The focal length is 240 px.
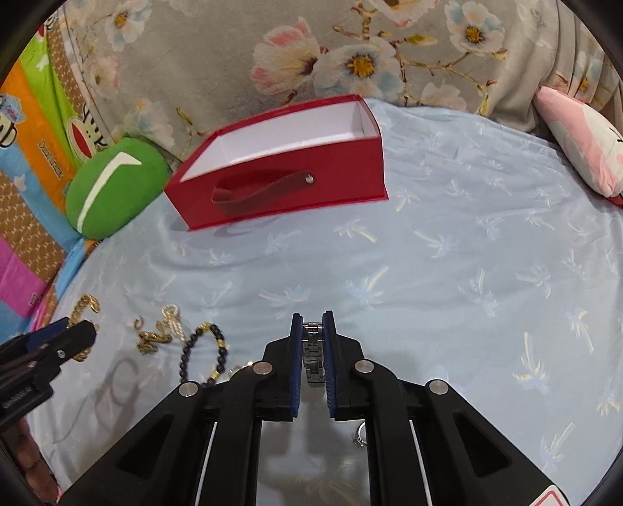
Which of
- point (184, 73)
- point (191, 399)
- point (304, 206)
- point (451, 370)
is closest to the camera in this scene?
point (191, 399)

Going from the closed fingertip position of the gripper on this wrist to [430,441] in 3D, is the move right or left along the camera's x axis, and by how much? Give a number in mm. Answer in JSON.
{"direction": "right", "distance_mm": 34}

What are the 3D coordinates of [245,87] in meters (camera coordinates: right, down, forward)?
(-0.165, -0.429, 0.465)

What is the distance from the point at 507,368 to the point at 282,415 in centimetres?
17.6

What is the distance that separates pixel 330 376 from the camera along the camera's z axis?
0.253 feet

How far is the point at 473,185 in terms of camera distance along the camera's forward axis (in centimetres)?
29.3

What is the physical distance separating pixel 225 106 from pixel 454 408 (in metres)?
0.694

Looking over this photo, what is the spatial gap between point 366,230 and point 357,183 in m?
0.068

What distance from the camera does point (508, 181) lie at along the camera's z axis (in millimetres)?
285

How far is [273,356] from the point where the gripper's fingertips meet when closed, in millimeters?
44

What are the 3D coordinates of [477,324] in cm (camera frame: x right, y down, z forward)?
(13.6, 5.2, 16.2)

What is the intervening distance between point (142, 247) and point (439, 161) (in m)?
0.565

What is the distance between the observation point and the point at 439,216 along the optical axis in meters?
0.262

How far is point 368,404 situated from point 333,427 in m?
0.101

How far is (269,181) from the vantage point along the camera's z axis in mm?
298

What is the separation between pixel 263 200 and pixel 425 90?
50.6 cm

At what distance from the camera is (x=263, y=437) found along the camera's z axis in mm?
140

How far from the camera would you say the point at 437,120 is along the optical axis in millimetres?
395

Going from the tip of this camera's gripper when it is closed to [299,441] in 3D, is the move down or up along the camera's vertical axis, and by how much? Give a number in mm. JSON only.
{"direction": "down", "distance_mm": 89}

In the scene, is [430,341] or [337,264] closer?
[430,341]

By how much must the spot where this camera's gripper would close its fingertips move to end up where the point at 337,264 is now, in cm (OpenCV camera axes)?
(2.4, -3.4, 11.5)

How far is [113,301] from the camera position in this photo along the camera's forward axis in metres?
0.292

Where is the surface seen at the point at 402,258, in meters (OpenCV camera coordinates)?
(0.089, -0.003, 0.231)

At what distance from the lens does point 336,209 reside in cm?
31.4

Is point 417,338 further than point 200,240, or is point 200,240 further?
point 200,240

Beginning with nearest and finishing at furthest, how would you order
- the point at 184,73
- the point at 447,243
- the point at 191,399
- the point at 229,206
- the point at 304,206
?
the point at 191,399 → the point at 447,243 → the point at 229,206 → the point at 304,206 → the point at 184,73
